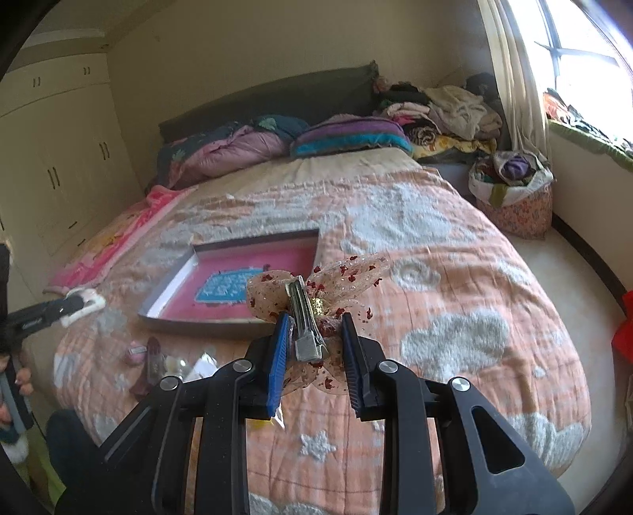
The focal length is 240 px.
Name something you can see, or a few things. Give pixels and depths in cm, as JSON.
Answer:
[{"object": "sheer red-sequinned bow clip", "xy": [317, 293], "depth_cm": 13.2}]

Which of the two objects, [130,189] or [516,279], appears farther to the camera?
[130,189]

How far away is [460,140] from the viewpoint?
128.0 centimetres

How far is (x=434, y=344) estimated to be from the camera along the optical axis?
0.246 m

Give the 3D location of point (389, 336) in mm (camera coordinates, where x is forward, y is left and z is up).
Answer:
(269, -89, -91)

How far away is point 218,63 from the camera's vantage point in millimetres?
1652

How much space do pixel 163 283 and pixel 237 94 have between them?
2.157 metres

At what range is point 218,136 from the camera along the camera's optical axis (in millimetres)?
1280

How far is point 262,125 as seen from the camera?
1.252 metres

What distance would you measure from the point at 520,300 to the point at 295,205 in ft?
1.888

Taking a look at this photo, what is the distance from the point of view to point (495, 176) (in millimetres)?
1051

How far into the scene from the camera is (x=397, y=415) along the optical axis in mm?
51

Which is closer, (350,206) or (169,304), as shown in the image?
(169,304)

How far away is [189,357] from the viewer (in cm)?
29.3

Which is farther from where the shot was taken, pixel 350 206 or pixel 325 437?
pixel 350 206

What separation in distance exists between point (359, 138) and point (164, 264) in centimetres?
104.0

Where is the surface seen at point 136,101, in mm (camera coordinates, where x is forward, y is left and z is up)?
(1765, 2060, 1820)

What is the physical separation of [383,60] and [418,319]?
7.497 feet
